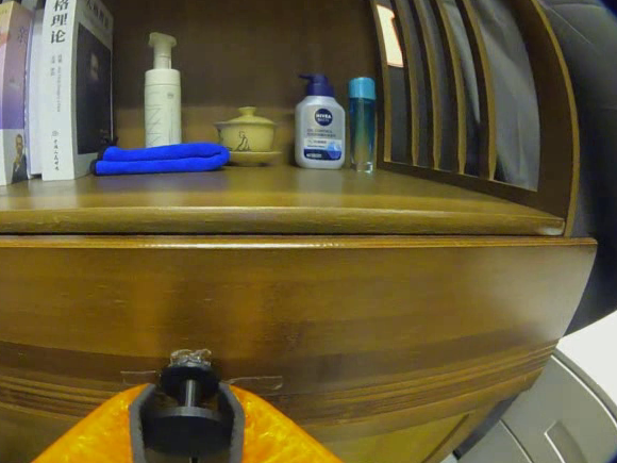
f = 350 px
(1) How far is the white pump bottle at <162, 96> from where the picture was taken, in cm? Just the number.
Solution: 33.4
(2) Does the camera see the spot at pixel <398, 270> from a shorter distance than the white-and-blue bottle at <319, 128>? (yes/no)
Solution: Yes.
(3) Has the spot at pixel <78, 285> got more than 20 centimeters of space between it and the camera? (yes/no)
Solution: No.
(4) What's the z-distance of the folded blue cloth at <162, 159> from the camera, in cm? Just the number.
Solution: 30.7
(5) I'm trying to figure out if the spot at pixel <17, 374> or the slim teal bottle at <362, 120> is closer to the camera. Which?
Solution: spot at pixel <17, 374>
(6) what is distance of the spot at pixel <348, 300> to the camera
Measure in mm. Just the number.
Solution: 152
